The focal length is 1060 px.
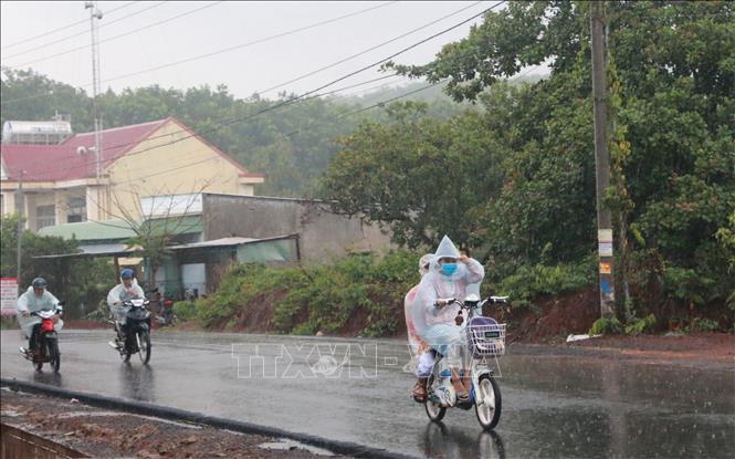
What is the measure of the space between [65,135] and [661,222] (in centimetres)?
6301

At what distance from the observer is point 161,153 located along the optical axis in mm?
66562

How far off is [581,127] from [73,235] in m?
34.5

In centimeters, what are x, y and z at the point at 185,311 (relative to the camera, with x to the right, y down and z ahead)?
(-681, 305, 3941)

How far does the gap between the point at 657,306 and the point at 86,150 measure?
52.4m

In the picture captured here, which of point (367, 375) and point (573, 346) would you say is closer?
point (367, 375)

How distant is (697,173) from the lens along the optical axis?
20.4 meters

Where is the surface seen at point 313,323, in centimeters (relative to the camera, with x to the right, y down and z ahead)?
(-154, 267, 2994)

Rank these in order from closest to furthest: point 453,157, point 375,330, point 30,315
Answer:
point 30,315 → point 375,330 → point 453,157

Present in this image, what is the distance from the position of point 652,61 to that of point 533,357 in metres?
8.47

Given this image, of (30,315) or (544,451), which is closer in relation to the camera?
(544,451)

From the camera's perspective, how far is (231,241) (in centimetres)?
4234

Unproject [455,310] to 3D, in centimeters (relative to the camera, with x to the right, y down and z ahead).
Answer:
(85, 78, 1018)

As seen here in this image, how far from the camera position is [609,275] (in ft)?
64.5

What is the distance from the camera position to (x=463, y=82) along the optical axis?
92.5ft

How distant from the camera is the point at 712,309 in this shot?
1956 cm

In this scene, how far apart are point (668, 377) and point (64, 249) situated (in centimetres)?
4086

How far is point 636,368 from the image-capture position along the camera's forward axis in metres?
14.8

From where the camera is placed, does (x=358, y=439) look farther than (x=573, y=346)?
No

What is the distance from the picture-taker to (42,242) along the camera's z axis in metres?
50.4

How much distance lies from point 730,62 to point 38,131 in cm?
6242

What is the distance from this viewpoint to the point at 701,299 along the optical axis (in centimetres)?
1947

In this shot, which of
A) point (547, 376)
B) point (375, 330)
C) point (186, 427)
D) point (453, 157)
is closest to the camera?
point (186, 427)
